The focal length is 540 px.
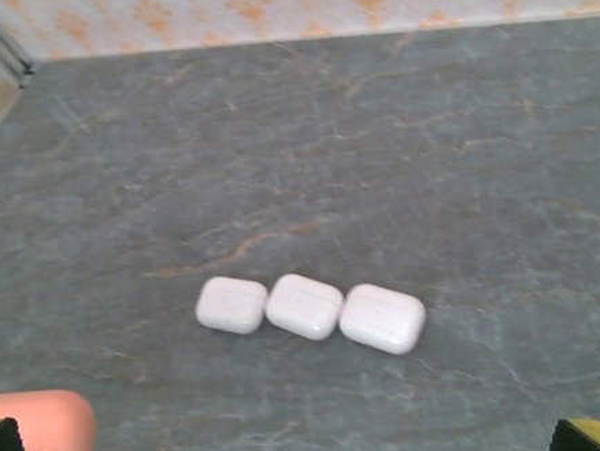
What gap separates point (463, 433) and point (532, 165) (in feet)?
0.728

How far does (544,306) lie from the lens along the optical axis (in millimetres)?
376

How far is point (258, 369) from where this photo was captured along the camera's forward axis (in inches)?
16.37

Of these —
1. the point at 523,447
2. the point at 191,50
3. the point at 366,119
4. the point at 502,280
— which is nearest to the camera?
the point at 523,447

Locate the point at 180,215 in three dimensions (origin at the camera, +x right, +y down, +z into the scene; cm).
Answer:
(-12.0, -0.9, 53.1)

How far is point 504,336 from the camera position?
37.2 centimetres

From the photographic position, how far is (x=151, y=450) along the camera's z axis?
406 mm

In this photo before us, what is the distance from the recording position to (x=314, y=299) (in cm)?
41.1

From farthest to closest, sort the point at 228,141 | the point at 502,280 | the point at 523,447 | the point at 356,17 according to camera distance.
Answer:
the point at 356,17
the point at 228,141
the point at 502,280
the point at 523,447

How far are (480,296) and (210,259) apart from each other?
0.236 m

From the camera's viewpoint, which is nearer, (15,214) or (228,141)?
(228,141)

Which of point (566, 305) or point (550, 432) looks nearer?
point (550, 432)

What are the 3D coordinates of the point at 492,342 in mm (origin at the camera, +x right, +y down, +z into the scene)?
(134, 81, 373)

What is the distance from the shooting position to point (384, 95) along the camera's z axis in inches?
21.01

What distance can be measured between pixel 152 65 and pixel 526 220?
0.503 meters

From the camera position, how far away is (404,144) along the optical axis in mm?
493

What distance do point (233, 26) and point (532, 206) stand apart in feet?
1.403

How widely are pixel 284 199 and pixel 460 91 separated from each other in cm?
19.3

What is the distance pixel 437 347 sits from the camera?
0.383 m

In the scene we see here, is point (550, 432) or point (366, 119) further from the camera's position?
point (366, 119)

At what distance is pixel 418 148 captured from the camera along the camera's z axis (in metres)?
0.485

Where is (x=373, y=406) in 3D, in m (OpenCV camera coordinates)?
(0.051, 0.127, 0.374)

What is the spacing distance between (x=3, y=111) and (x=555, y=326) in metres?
0.833
